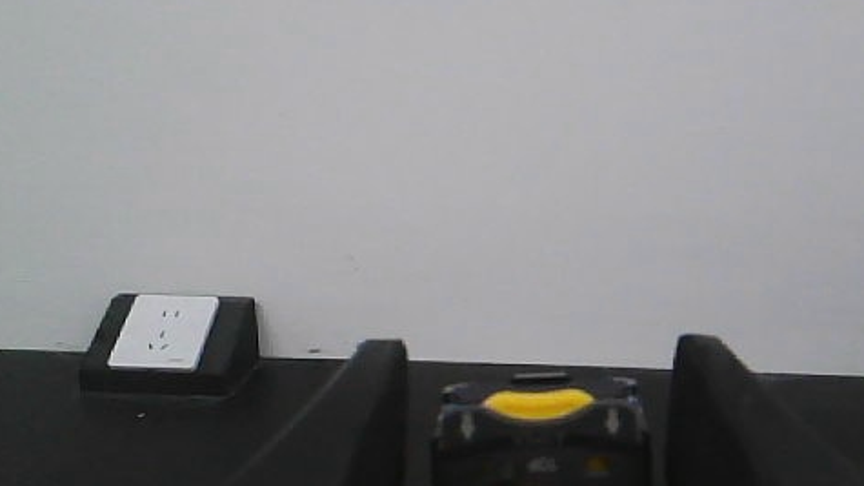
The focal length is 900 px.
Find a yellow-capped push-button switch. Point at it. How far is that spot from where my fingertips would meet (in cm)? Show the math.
Where the fingertips would meet: pixel (541, 405), depth ≈ 12.0 cm
Yellow-capped push-button switch: pixel (562, 401), depth ≈ 10.9 cm
Forward = object depth - fingertip depth = 10.9 - 12.0 = -1.1 cm
Right of the fingertips ≈ 0.3 cm
Down from the fingertips ≈ -0.3 cm
Distance = √(forward² + right² + down²) = √((-1.1)² + 0.3² + (-0.3)²) = 1.2 cm
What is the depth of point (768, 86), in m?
0.86
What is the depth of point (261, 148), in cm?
90.9
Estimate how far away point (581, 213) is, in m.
0.92
